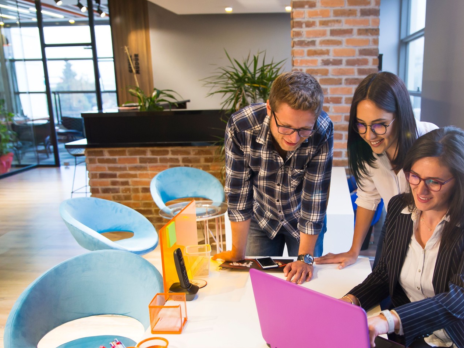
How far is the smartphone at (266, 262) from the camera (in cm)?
191.0
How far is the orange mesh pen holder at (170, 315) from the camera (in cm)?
148.3
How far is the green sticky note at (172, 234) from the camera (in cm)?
165.5
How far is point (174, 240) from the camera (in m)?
1.72
